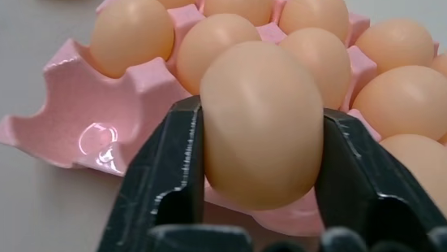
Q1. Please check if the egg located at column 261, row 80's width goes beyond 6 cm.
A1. No.

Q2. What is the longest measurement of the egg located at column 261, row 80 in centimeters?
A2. About 4.6 cm.

